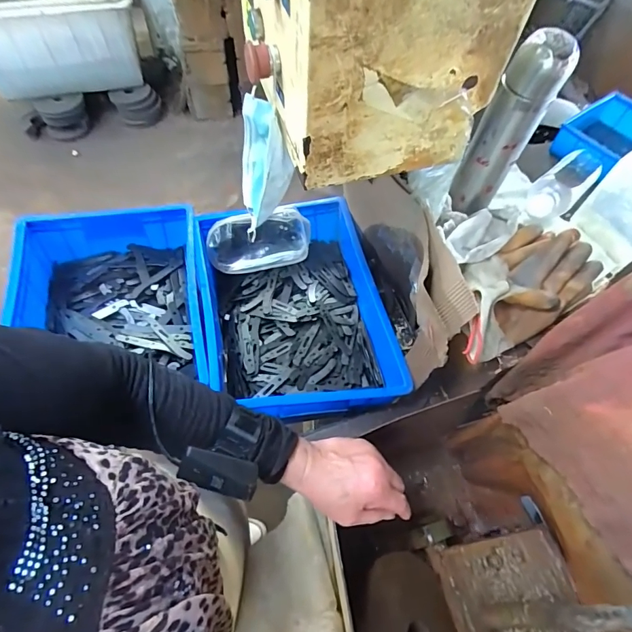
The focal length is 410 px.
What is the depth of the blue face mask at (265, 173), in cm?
53.3
